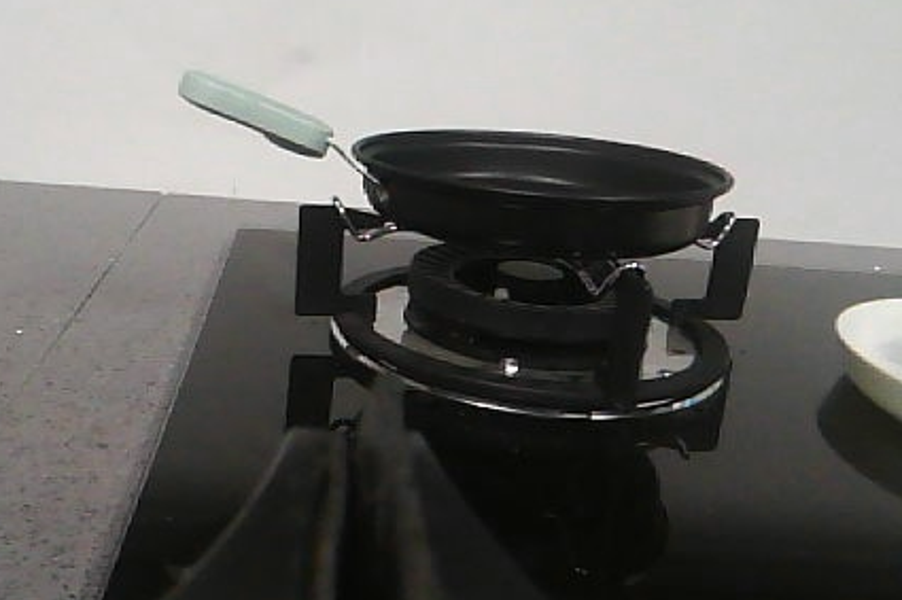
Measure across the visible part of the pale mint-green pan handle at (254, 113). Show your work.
Physical span ≈ 6.2 cm
Endpoints: (182, 83), (330, 145)
Span in the image = √((330 - 182)² + (145 - 83)²) = 160 px
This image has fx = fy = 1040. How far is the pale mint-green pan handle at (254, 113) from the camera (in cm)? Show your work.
Depth = focal length · physical span / span in the image = 1040 · 6.2 / 160 = 40.3 cm
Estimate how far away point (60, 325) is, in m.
0.47
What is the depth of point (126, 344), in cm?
45.1
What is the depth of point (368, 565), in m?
0.11
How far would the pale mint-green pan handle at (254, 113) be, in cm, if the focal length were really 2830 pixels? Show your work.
Depth = focal length · physical span / span in the image = 2830 · 6.2 / 160 = 109.7 cm
